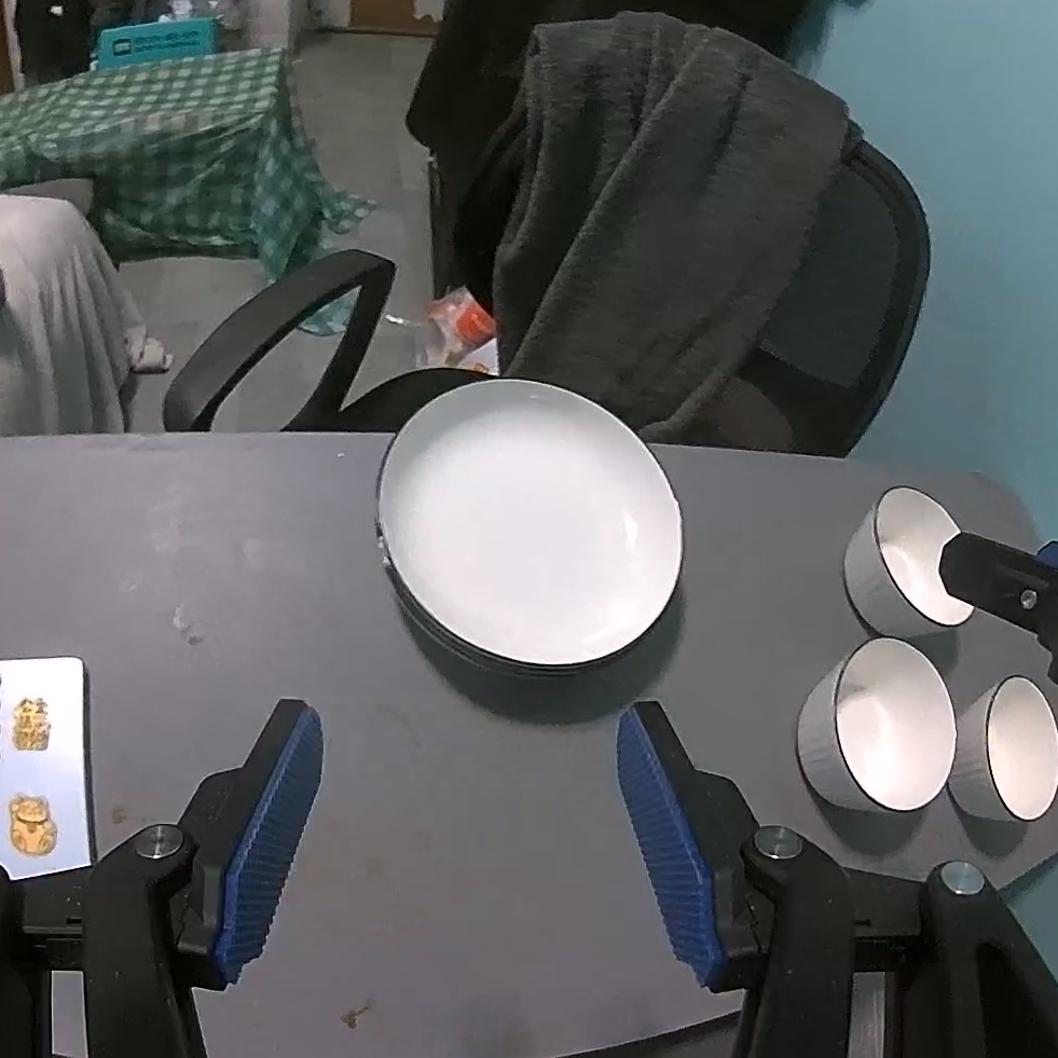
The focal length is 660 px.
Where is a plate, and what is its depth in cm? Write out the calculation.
Pixel: (532, 537)
Opposite edges: (384, 462), (674, 587)
Size in the image = sqrt((674 - 384)**2 + (587 - 462)**2) = 316 px
Real size ~ 16.8 cm
Depth = focal length * real size / size in the image = 660 * 16.8 / 316 = 35.1 cm
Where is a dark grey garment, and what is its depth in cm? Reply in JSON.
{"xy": [675, 157], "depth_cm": 45.4}
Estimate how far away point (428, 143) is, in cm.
107.9
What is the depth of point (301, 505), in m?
0.371
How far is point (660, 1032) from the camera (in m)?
0.265
